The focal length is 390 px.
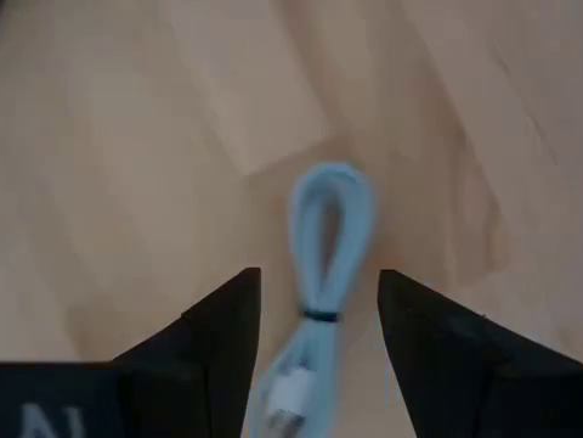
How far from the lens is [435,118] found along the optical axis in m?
0.17

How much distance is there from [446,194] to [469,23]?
0.07 m

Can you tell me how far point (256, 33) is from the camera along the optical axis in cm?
16.9

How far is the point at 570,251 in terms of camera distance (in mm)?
170

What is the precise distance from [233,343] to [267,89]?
0.12 m

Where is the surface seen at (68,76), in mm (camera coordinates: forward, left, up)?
(167, 96, 61)

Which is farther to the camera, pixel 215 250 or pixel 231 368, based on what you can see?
pixel 215 250

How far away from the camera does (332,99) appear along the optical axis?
6.66 inches

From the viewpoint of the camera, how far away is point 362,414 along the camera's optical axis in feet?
0.55

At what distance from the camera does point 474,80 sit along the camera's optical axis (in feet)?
0.56

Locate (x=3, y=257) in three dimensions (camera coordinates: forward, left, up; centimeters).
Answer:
(16.5, 12.3, -1.6)

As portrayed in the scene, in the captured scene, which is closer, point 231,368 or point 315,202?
point 231,368

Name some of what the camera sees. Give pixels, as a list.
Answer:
- cable (317, 274)

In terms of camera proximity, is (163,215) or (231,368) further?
(163,215)

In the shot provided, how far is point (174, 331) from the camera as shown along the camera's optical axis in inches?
2.71

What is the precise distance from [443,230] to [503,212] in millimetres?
27

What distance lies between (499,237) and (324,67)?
105 mm

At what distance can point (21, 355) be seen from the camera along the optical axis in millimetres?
165
